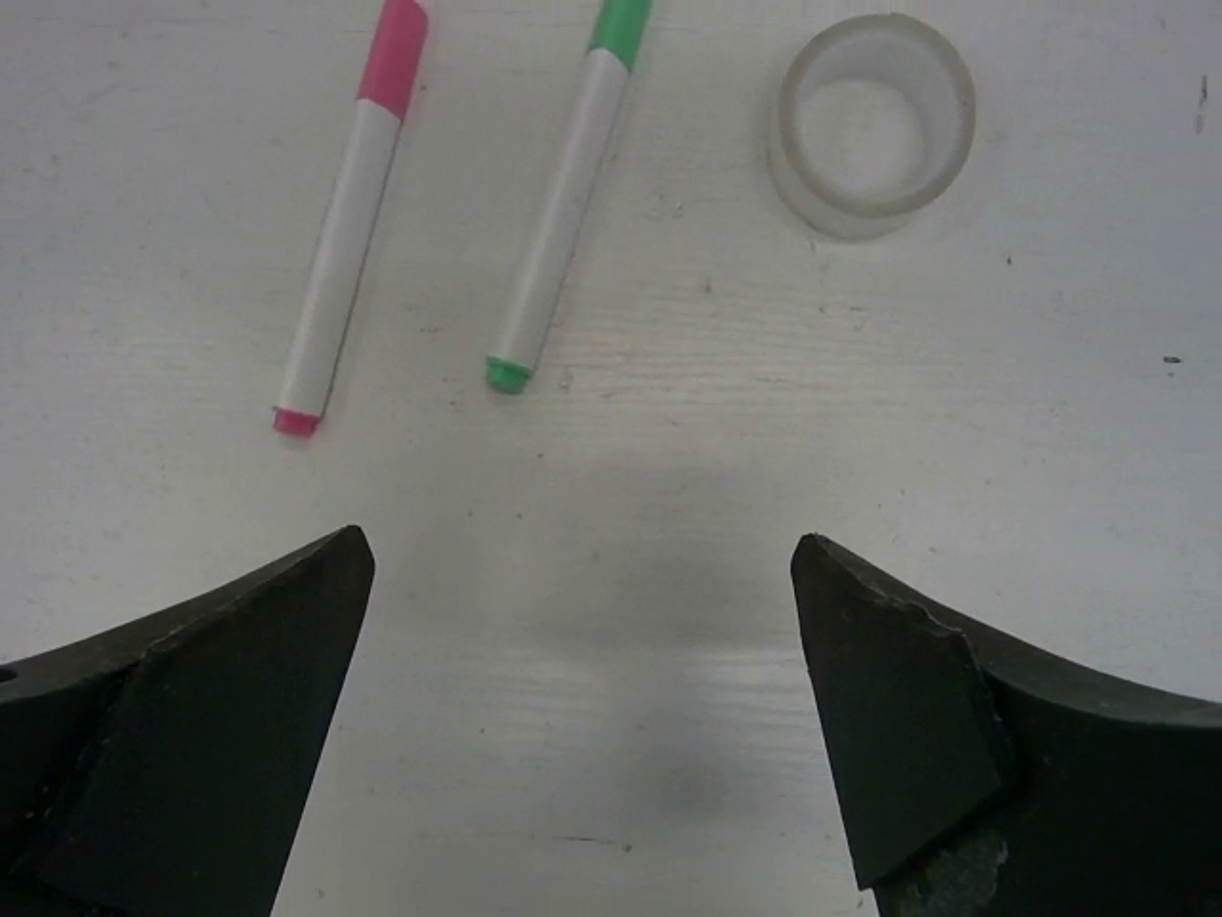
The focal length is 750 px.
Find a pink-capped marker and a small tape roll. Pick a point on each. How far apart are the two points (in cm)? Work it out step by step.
Pink-capped marker: at (396, 48), depth ≈ 19.9 cm
Small tape roll: at (898, 52), depth ≈ 18.9 cm
Offset across the image ≈ 13.1 cm
Depth offset = 19.9 - 18.9 = 1.0 cm
Distance = √(offset across the image² + depth offset²) = √(13.1² + 1.0²) = 13.1 cm
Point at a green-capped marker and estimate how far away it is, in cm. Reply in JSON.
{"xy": [516, 354], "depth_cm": 20.1}
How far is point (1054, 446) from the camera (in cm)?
20.2
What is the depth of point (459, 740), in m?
0.211
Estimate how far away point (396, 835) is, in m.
0.212
